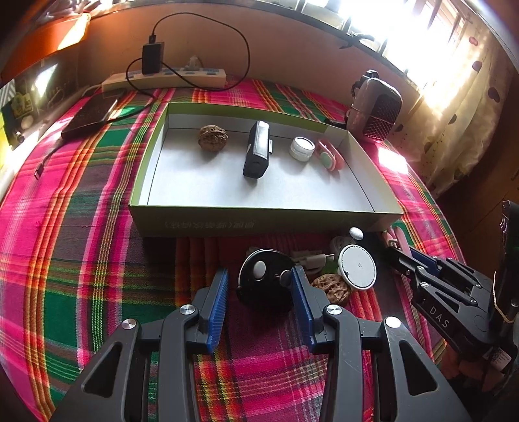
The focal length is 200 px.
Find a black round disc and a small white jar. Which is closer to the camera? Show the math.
Black round disc: at (263, 279), depth ≈ 11.2 cm
Small white jar: at (302, 148), depth ≈ 21.0 cm
Depths: 11.2 < 21.0
Closer: black round disc
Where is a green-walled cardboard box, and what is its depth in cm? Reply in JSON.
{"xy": [266, 221], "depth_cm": 13.2}
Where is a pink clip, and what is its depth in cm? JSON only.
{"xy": [329, 158], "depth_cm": 21.9}
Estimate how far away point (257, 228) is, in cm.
13.8
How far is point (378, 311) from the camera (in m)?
0.14
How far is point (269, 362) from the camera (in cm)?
10.1
